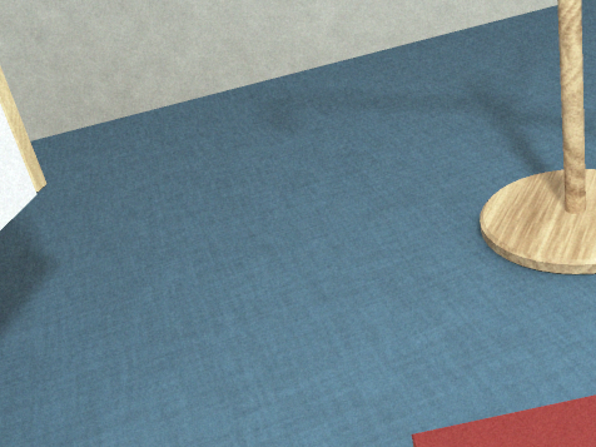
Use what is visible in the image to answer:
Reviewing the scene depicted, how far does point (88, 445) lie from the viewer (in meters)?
0.477

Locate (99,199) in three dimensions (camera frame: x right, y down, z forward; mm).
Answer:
(-215, -27, 823)

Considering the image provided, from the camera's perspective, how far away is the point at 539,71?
91.6cm

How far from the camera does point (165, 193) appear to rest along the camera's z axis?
80.3cm

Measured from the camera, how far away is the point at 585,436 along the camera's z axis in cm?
31.2

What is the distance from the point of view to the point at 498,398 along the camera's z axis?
1.415ft

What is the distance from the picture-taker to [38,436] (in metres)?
0.495

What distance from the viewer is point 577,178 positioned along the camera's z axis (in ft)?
1.814

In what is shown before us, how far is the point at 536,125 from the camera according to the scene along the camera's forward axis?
769mm

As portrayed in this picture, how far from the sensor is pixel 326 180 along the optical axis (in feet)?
2.463
